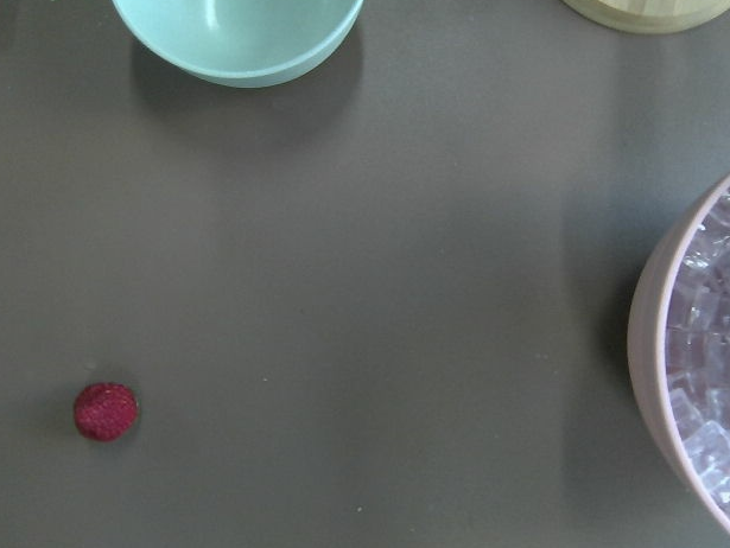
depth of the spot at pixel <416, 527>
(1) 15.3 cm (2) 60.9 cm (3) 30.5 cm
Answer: (3)
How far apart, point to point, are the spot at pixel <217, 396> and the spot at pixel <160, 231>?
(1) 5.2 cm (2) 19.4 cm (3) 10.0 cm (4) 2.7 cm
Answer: (3)
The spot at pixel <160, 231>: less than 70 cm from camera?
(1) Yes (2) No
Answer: (1)
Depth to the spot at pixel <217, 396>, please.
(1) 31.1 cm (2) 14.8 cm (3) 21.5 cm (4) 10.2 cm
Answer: (1)
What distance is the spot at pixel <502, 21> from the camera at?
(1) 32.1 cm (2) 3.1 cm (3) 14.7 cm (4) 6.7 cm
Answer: (1)
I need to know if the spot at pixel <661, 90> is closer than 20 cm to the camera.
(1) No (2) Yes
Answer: (1)
